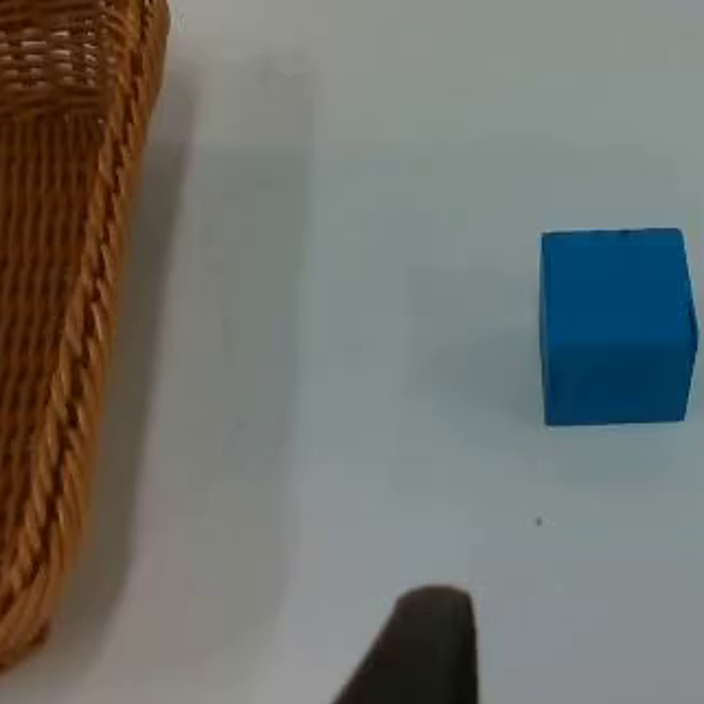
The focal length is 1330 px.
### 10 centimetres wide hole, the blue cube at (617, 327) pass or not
yep

